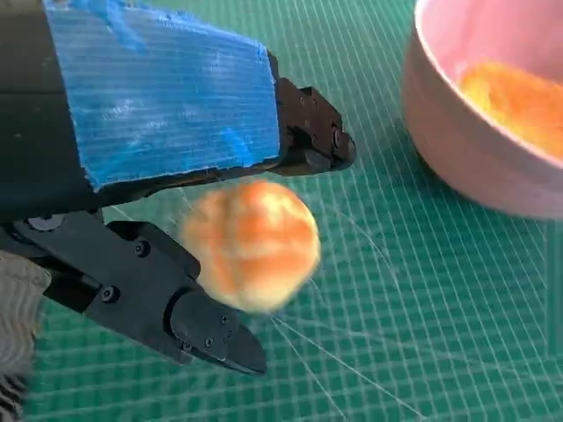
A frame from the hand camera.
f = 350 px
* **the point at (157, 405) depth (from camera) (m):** 0.17
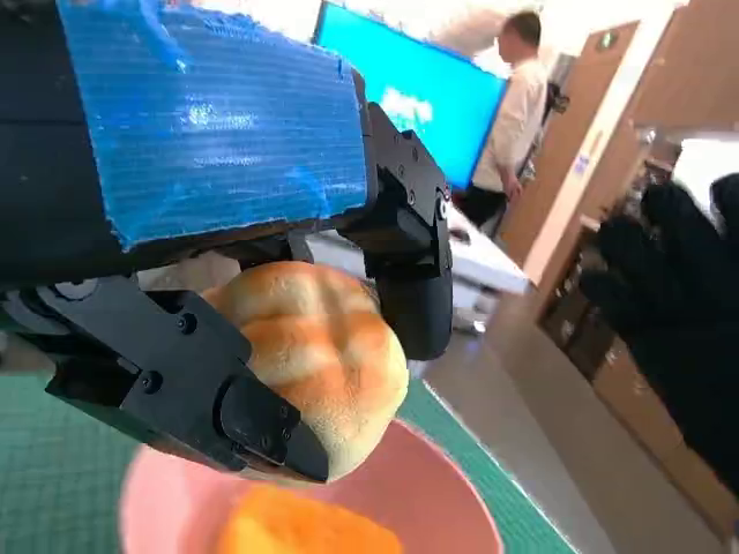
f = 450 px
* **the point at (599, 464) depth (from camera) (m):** 2.00
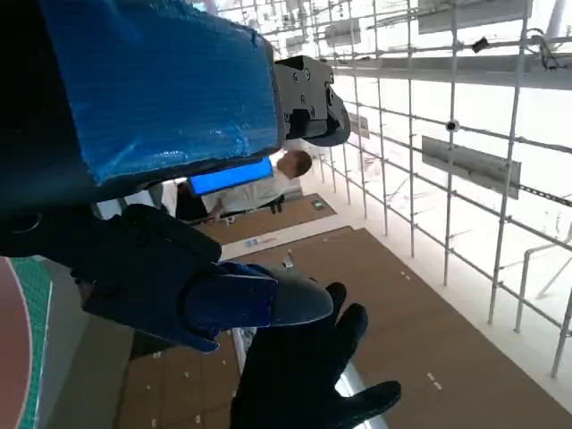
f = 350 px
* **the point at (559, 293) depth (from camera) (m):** 2.44
